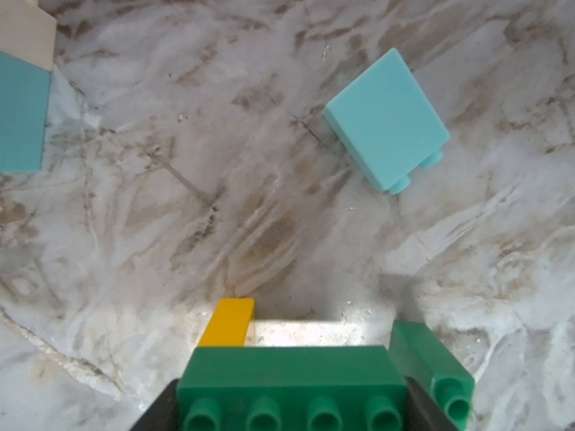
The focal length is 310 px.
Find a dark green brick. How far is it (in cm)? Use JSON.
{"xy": [292, 417], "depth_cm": 7.8}
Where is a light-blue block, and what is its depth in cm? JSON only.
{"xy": [384, 118], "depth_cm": 11.5}
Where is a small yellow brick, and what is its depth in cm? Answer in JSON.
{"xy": [234, 313], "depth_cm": 12.4}
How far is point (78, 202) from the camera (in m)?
0.132
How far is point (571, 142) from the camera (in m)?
0.133
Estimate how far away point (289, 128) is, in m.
0.130
